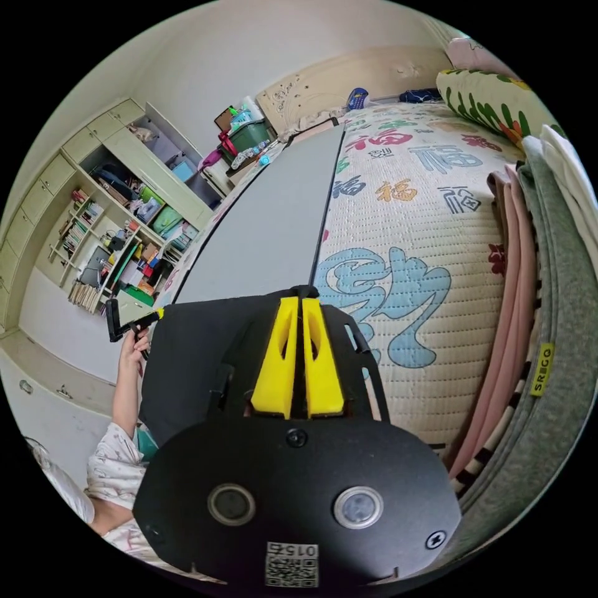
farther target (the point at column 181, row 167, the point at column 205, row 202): The point at column 205, row 202
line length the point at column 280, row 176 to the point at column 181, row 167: 343 cm
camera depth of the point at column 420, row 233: 22 cm
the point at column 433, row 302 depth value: 18 cm
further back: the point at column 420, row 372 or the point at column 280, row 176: The point at column 280, row 176
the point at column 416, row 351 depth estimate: 17 cm
